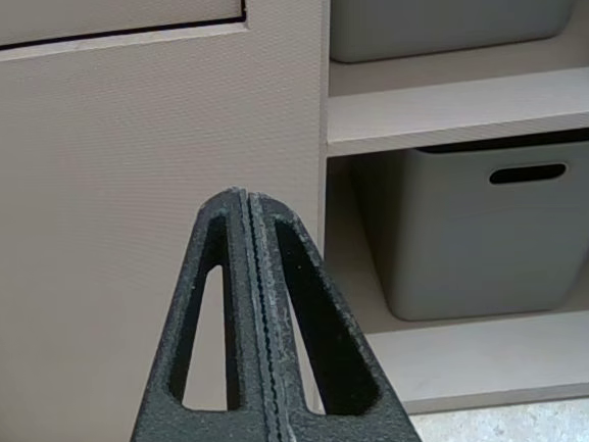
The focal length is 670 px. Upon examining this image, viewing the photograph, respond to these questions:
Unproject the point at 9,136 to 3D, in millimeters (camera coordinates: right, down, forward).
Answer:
(-219, -66, 487)

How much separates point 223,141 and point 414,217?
1.088ft

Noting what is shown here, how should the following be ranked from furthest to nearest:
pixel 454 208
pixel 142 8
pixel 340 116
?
pixel 454 208, pixel 340 116, pixel 142 8

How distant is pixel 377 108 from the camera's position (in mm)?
595

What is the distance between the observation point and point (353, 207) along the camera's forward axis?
3.437 ft

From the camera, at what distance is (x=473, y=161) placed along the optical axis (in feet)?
2.403

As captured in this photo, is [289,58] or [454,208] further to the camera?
[454,208]

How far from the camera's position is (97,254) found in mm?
580

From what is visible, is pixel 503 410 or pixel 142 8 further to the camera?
pixel 503 410

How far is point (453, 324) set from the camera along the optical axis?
91.6cm

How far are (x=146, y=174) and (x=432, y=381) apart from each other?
495mm

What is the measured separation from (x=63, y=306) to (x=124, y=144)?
198 millimetres

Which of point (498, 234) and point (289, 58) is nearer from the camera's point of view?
point (289, 58)

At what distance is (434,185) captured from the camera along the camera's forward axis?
747 mm

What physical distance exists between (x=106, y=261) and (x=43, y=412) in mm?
259

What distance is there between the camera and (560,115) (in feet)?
1.938

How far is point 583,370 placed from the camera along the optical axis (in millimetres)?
878

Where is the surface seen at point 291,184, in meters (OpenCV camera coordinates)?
(-0.006, -0.031, 0.564)

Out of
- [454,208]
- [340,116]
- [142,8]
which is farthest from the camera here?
[454,208]

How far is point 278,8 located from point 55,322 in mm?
371

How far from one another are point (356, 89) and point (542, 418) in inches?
19.76

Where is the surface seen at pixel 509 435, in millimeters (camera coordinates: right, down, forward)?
(254, 259, 845)

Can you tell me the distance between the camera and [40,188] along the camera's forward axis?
52.3 cm
